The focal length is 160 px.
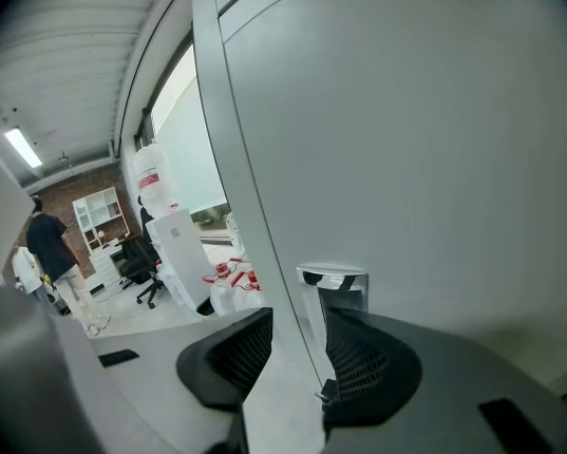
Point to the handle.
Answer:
(335, 283)

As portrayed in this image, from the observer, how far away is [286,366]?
0.567 meters

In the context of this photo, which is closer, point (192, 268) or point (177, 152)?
point (192, 268)

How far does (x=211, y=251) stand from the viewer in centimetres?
150.2

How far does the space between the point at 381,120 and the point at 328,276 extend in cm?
8.0

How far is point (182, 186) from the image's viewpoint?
173.4cm

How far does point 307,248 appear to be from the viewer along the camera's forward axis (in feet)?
0.303

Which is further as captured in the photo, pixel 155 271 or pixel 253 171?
pixel 155 271

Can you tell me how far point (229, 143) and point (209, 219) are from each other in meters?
2.116

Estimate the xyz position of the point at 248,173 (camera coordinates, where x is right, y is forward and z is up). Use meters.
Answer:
(-0.022, 0.097, 0.033)

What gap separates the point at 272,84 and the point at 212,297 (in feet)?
2.894

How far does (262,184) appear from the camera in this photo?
3.71 inches

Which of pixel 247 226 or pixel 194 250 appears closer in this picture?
pixel 247 226

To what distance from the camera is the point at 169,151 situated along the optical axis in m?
1.677

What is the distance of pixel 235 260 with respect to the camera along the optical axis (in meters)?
0.876

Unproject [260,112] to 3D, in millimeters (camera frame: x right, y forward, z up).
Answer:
(-14, 77, 63)

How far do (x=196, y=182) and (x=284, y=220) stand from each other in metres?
1.737

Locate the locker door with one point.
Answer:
[438,172]

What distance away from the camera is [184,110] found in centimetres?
126.4
